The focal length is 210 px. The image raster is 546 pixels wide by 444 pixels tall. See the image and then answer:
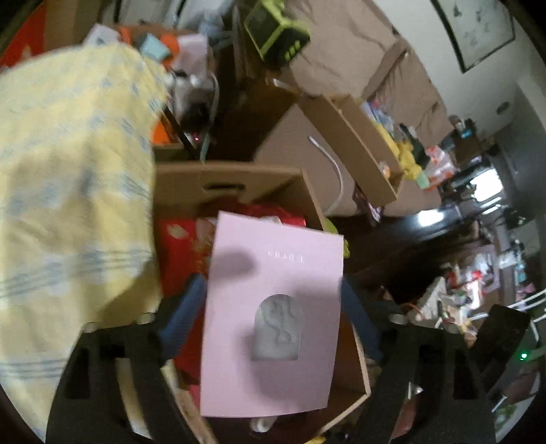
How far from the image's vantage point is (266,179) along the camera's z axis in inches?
12.77

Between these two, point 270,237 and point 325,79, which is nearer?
point 270,237

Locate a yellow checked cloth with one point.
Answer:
(68, 191)

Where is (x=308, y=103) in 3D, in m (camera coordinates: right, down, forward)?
(0.110, -0.344, 0.551)

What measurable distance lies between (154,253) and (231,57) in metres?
0.420

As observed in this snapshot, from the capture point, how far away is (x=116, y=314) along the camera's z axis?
0.255 feet

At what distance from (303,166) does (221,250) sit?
1.337 feet

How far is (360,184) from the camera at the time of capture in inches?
22.98

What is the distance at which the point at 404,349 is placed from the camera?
5.4 cm

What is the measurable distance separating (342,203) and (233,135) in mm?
367

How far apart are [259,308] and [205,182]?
0.220 metres

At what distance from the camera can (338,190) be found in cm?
54.5

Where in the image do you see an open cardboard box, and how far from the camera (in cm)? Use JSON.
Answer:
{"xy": [259, 181], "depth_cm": 32.5}

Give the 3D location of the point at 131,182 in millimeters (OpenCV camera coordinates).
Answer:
(-91, -24, 114)

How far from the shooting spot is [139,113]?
13.0 cm

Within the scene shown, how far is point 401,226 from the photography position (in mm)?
1619

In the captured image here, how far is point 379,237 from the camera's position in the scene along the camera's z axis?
1340 mm

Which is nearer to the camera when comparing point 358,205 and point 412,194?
point 358,205

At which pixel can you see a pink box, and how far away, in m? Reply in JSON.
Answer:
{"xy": [273, 318], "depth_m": 0.115}
